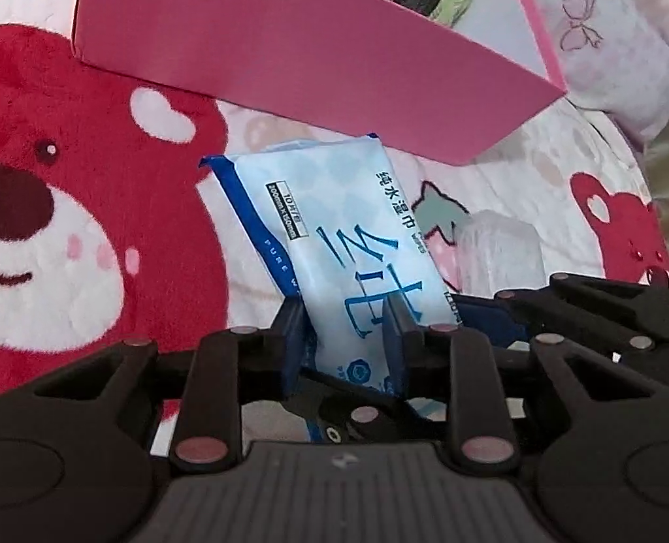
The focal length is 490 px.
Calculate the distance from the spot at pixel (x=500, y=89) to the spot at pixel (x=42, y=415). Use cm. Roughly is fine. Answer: 29 cm
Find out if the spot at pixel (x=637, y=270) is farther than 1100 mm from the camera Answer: nope
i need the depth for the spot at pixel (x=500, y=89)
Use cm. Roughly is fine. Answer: 27 cm
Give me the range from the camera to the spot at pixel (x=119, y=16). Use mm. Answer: 199 mm
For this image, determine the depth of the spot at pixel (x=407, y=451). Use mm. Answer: 66 mm
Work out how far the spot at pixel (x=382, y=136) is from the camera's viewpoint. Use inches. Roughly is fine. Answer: 12 in
